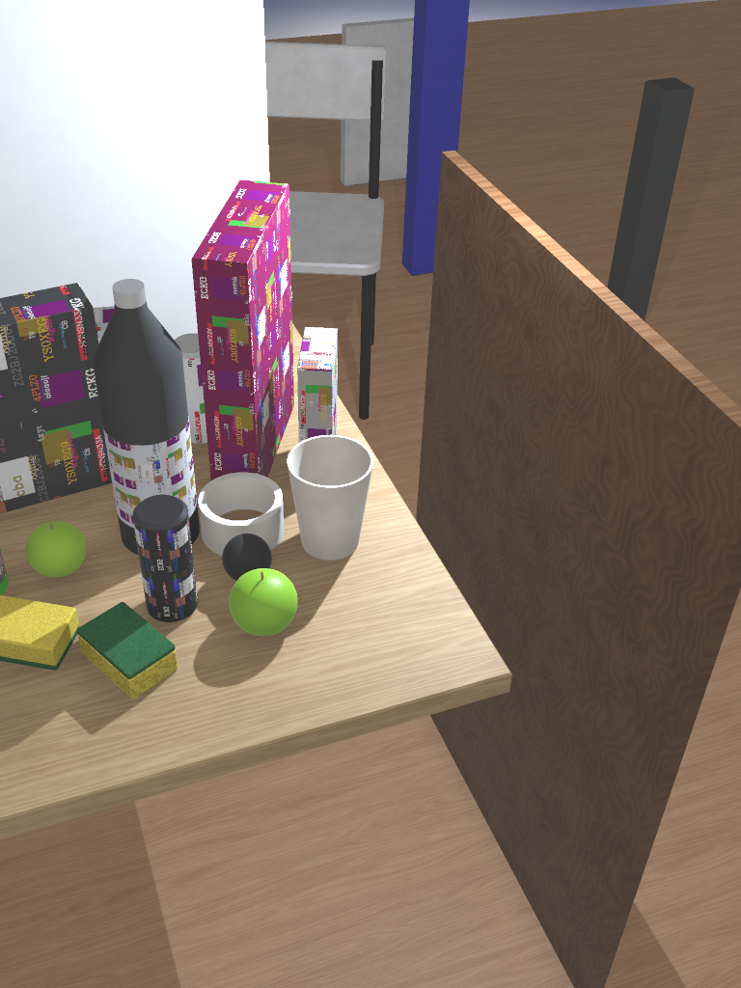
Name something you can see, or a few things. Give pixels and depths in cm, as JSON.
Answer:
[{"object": "box", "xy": [317, 383], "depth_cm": 118.5}, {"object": "sponge", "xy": [127, 649], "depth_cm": 103.2}]

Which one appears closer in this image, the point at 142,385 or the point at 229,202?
the point at 142,385

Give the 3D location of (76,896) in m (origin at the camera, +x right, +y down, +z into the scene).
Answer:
(-0.495, 0.679, 1.809)

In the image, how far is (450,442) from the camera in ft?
5.652

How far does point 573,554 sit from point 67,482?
0.642 metres

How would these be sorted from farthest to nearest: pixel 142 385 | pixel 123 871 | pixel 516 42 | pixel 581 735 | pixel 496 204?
pixel 516 42 > pixel 123 871 > pixel 581 735 > pixel 496 204 > pixel 142 385

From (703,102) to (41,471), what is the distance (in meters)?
4.471

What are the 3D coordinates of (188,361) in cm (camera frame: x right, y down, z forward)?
(-21.4, -15.6, 126.4)

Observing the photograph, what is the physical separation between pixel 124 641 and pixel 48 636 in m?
0.076

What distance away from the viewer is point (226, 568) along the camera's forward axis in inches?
44.70

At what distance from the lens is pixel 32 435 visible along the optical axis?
119.3 centimetres

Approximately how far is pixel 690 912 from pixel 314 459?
1148mm

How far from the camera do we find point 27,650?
1.044 metres

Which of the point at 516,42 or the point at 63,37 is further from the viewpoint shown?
the point at 516,42

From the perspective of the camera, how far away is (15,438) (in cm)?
118.5

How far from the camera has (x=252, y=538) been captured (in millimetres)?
1134

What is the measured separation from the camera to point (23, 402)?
1.164 m

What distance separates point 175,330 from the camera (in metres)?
1.673
